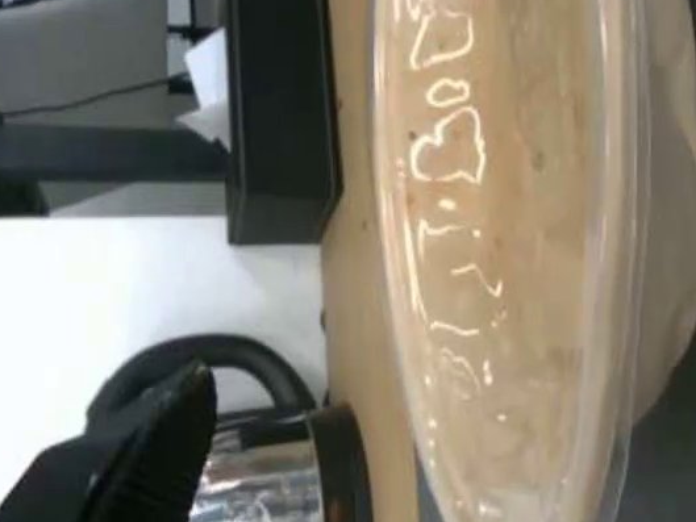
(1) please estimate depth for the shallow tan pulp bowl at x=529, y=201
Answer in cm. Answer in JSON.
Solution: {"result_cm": 20.1}
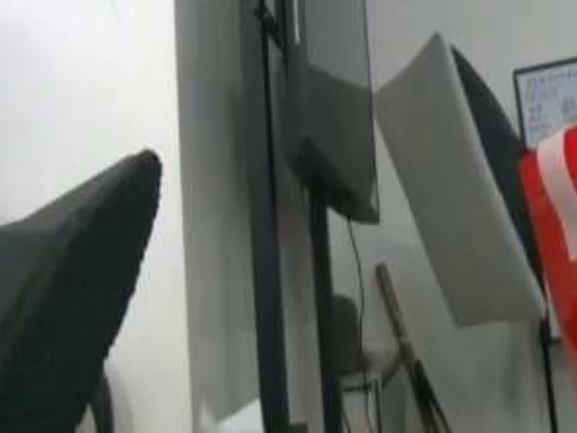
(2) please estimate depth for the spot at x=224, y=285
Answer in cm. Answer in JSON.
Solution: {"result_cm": 113.8}
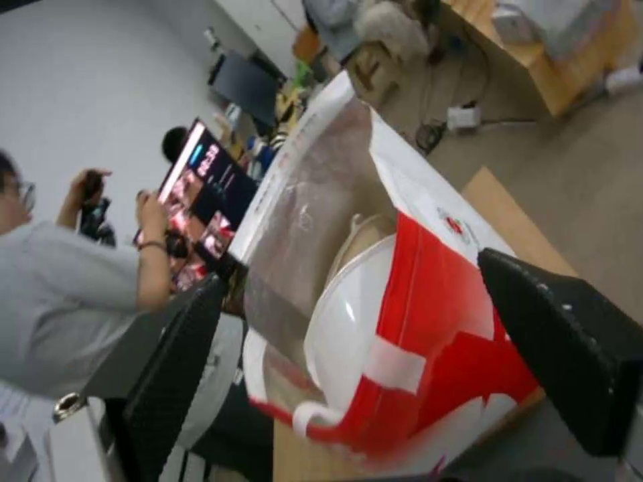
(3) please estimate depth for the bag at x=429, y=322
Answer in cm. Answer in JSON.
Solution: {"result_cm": 25.7}
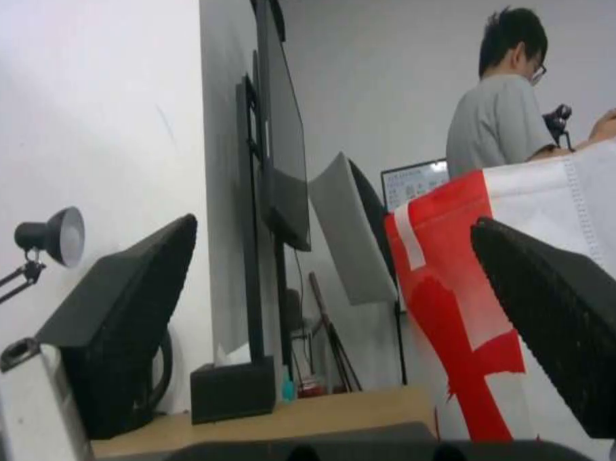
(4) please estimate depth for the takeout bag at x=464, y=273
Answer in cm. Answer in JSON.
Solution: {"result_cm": 33.3}
